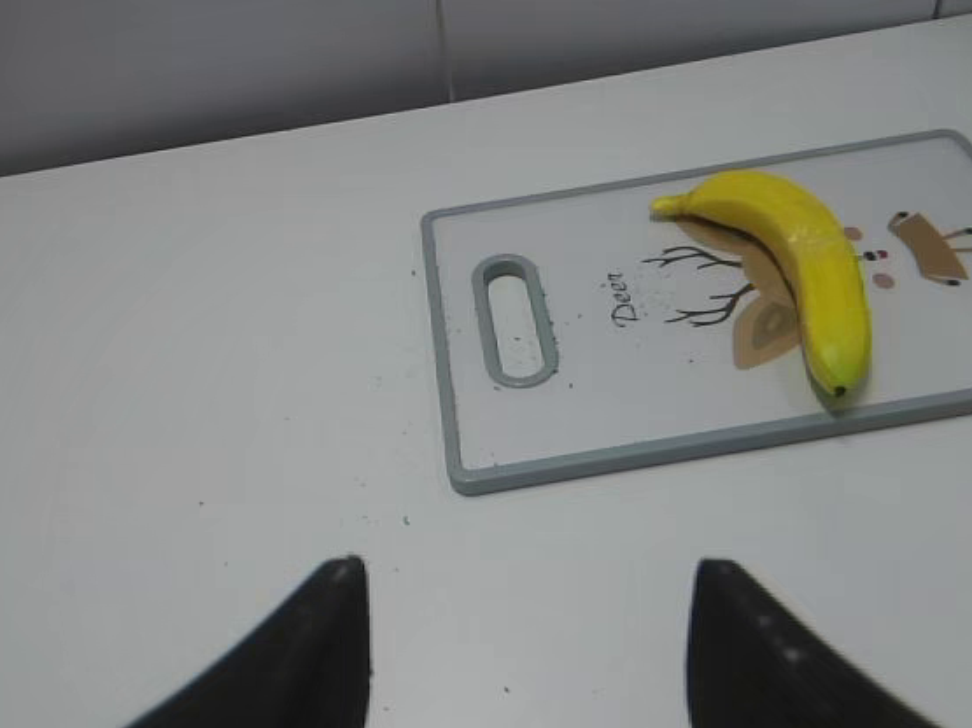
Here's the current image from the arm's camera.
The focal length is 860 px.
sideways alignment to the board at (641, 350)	66 millimetres right
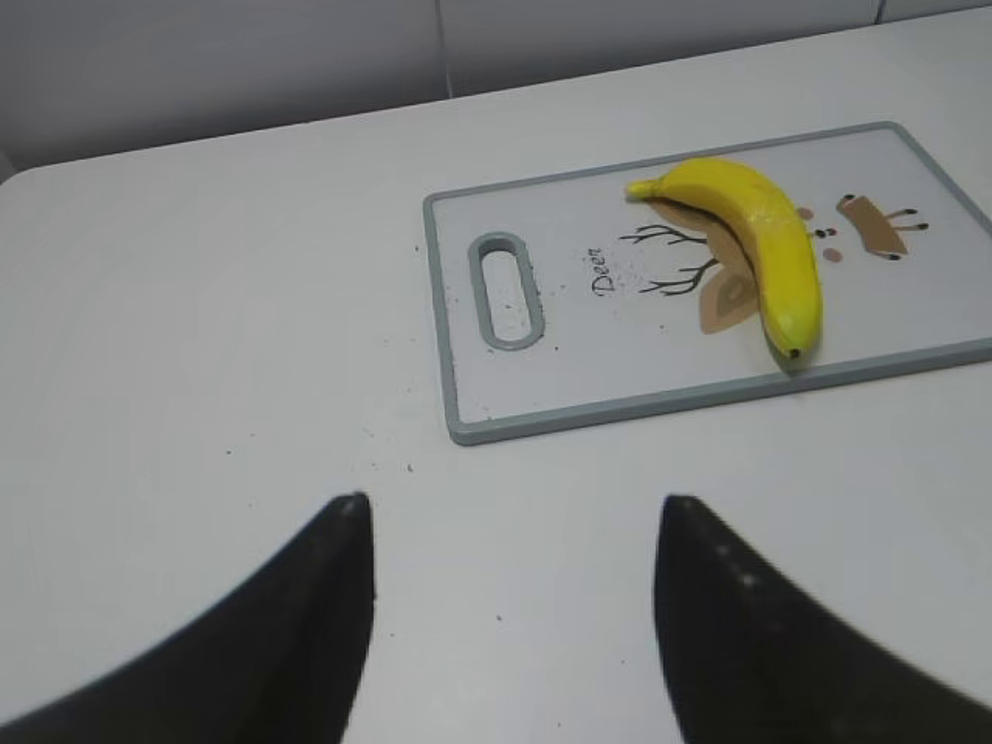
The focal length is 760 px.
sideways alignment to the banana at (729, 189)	144 millimetres right
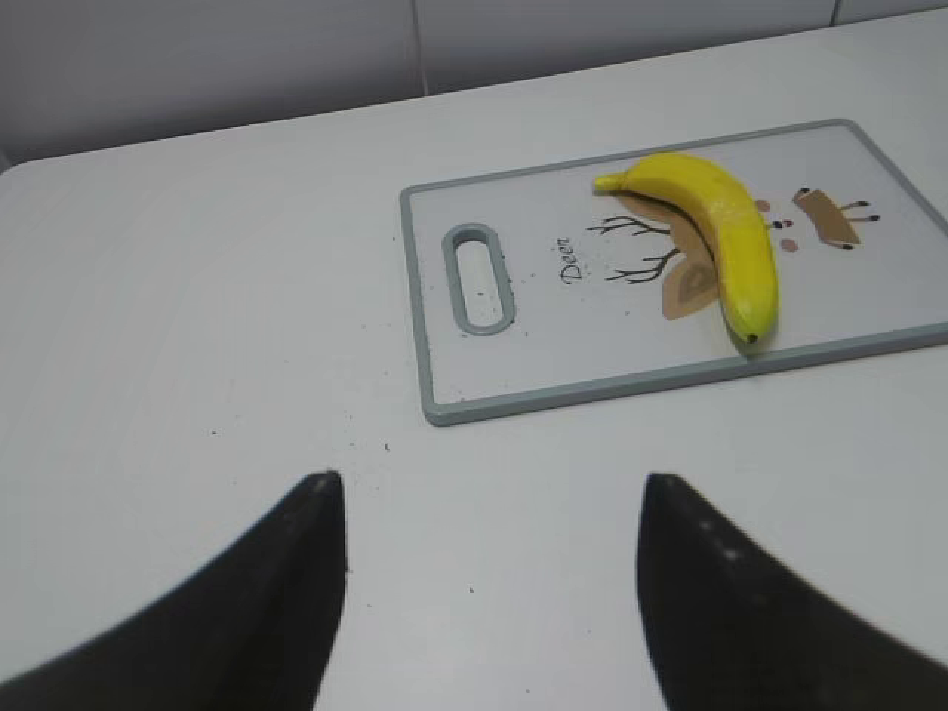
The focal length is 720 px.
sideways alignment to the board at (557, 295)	48 millimetres right
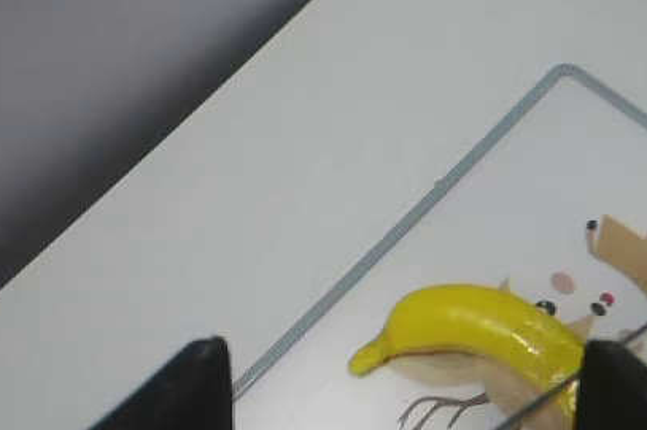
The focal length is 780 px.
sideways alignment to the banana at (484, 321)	42 millimetres right
